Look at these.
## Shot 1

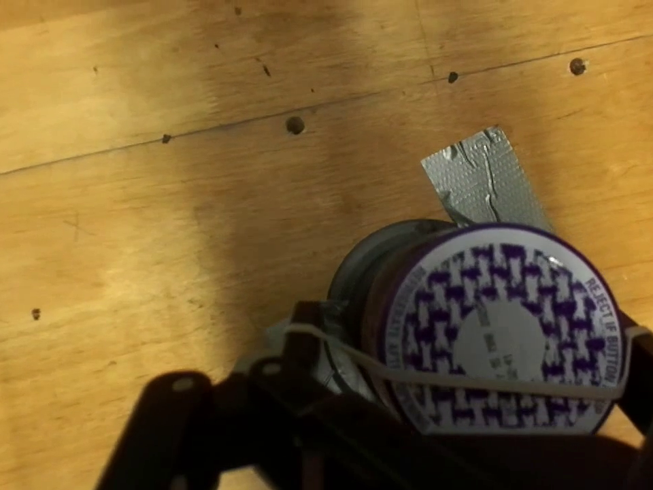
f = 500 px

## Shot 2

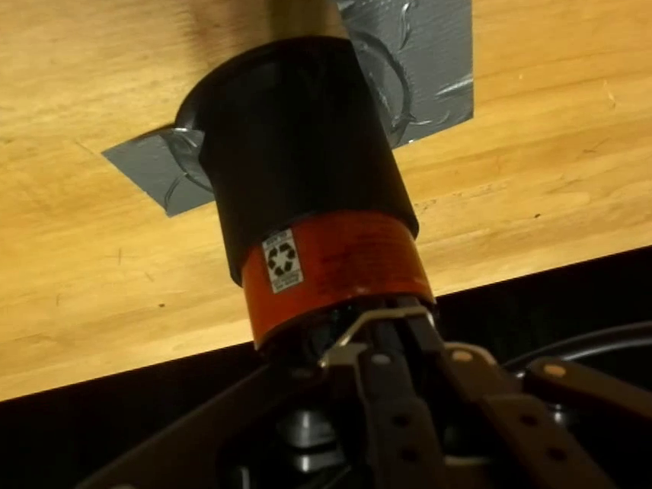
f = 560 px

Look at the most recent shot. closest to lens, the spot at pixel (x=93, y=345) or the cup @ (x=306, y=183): The cup @ (x=306, y=183).
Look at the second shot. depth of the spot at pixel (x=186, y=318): 46.0 centimetres.
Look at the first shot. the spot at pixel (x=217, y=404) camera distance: 11.0 centimetres.
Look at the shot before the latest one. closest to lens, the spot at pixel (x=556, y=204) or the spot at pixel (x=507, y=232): The spot at pixel (x=507, y=232).
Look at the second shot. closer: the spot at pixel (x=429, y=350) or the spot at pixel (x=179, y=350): The spot at pixel (x=429, y=350).
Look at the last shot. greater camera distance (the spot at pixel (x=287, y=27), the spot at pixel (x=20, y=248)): The spot at pixel (x=20, y=248).
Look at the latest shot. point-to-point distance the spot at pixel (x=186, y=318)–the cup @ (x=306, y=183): 30.1 centimetres.
